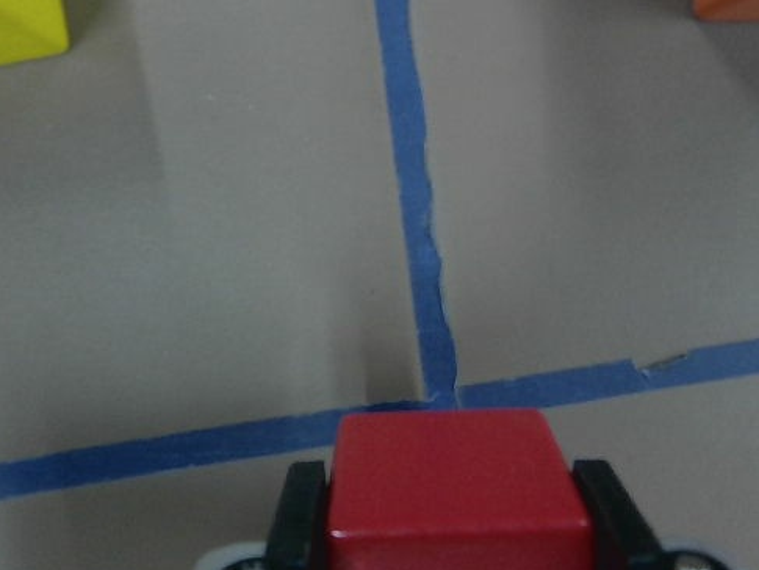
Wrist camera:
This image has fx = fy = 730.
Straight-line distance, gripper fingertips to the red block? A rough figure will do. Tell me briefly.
Around 0.02 meters to the red block.
